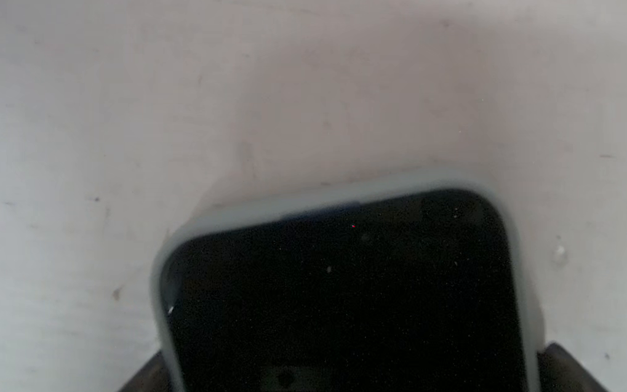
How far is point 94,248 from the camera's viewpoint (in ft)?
0.318

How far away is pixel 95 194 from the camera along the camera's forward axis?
9.4 cm

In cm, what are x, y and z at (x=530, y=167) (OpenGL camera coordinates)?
(4.6, 0.6, -8.3)

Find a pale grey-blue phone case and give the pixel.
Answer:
(331,193)

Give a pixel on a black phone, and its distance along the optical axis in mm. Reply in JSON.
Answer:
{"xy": [351, 330], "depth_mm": 86}

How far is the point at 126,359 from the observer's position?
4.07 inches

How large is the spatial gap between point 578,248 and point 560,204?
0.010 metres

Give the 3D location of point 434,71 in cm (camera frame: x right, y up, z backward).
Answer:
(2.5, 2.4, -7.9)

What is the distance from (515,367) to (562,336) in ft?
0.057

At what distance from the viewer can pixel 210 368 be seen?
9.0 cm

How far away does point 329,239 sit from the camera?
3.21 inches

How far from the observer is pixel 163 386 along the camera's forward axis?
0.095m

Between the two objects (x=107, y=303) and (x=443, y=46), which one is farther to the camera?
(x=107, y=303)

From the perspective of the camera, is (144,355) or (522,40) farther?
(144,355)

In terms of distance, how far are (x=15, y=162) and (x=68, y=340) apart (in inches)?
1.50

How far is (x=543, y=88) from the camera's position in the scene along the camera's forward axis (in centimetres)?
7.8

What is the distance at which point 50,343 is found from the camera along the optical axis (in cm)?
10.4
